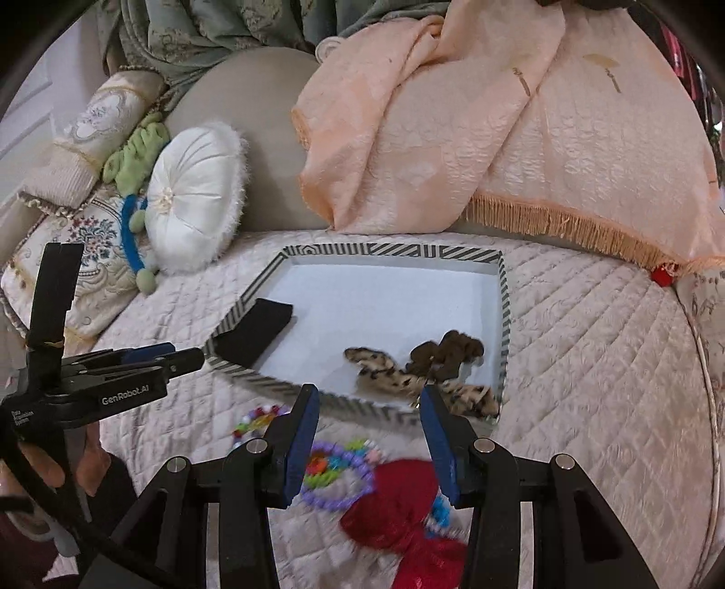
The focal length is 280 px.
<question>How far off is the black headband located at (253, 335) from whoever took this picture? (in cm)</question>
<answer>30.1</answer>
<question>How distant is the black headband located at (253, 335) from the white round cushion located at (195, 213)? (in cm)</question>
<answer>37.6</answer>
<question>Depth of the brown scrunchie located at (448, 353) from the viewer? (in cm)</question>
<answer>23.1</answer>
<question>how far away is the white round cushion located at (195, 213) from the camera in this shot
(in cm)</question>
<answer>47.5</answer>
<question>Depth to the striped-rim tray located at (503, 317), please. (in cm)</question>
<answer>25.5</answer>
